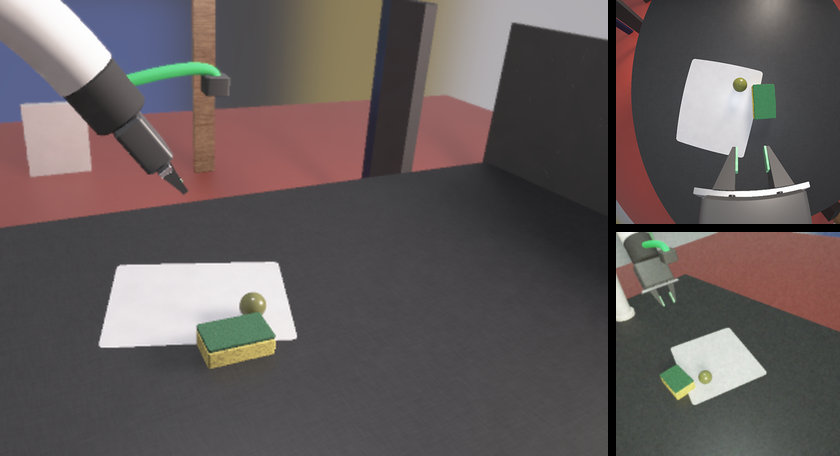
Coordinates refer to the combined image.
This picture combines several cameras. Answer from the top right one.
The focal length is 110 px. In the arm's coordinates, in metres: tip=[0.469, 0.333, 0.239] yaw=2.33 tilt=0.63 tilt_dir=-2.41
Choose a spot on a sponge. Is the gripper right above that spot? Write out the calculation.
Sponge: pixel (763, 101)
Where the gripper would land, going straight down: (741, 120)
Gap right in the image ≈ 0.058 m
Gap up in the image ≈ 0.054 m
Image right, in the arm's axes = (cos(yaw), sin(yaw)) = (cos(2.33), sin(2.33)) = (-0.688, 0.725)
Image up, in the arm's axes = (-sin(yaw), cos(yaw)) = (-0.725, -0.688)
Move = gap right × image right + gap up × image up = 0.058 × (-0.688, 0.725) + 0.054 × (-0.725, -0.688) = (-0.079, 0.005) m
Target = tip + move = (0.469, 0.333) + (-0.079, 0.005) = (0.390, 0.338) m
Length of the move = √((-0.079)² + 0.005²) = 0.079 m
Lined up (within 0.02 m)? 0.079 ≥ 0.02, so no
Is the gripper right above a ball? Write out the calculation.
Ball: pixel (740, 85)
Where the gripper would land, going straight down: (741, 120)
Gap right in the image ≈ -0.005 m
Gap up in the image ≈ 0.095 m
Image right, in the arm's axes = (cos(yaw), sin(yaw)) = (cos(2.33), sin(2.33)) = (-0.688, 0.725)
Image up, in the arm's axes = (-sin(yaw), cos(yaw)) = (-0.725, -0.688)
Move = gap right × image right + gap up × image up = -0.005 × (-0.688, 0.725) + 0.095 × (-0.725, -0.688) = (-0.065, -0.069) m
Target = tip + move = (0.469, 0.333) + (-0.065, -0.069) = (0.404, 0.264) m
Length of the move = √((-0.065)² + (-0.069)²) = 0.095 m
Lined up (within 0.02 m)? 0.095 ≥ 0.02, so no
